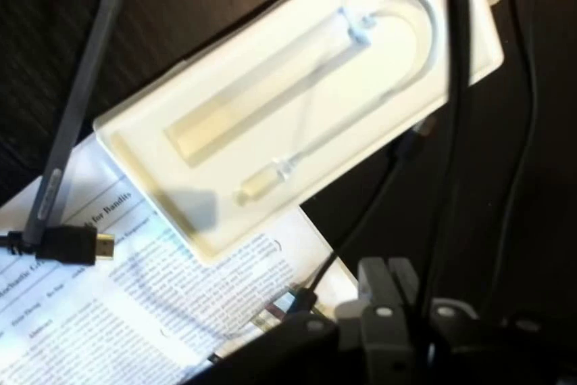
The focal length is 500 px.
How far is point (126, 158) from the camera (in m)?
0.240
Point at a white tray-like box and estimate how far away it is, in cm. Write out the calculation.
Pixel: (203, 224)
Opposite edges: (242, 27), (341, 174)
Span in pixels = √((341 − 242)² + (174 − 27)²) = 177 px
Physical span ≈ 9.1 cm
Distance = focal length × physical span / span in pixels = 500 × 9.1 / 177 = 25.7 cm
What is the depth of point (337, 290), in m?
0.335
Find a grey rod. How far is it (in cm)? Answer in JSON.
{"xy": [71, 121], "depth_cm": 23.3}
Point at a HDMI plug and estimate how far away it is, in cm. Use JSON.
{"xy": [68, 245], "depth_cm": 25.4}
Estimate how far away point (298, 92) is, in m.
0.268
